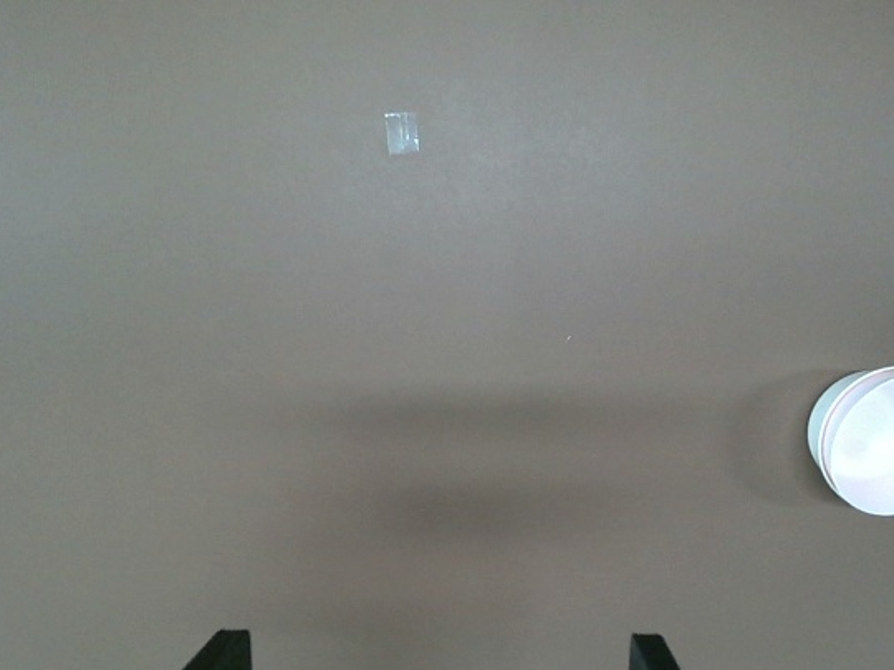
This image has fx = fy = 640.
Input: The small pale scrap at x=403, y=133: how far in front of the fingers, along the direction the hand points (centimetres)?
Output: About 36 centimetres
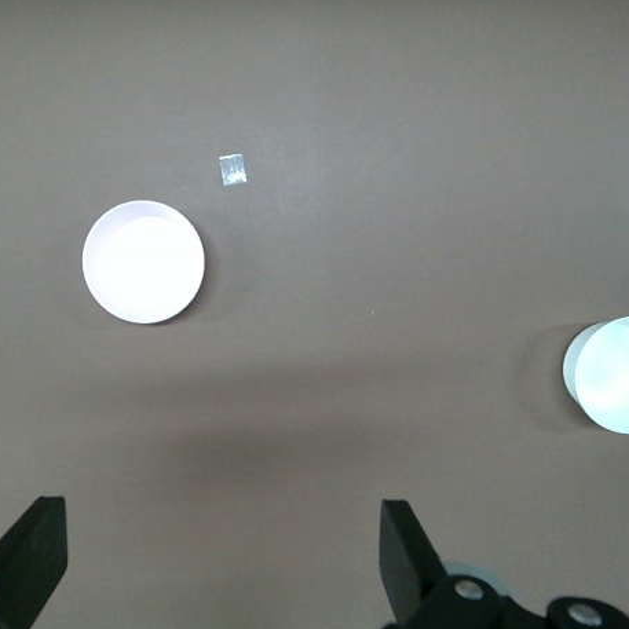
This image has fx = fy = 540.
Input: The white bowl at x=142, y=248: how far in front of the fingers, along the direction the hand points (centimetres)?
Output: About 40 centimetres
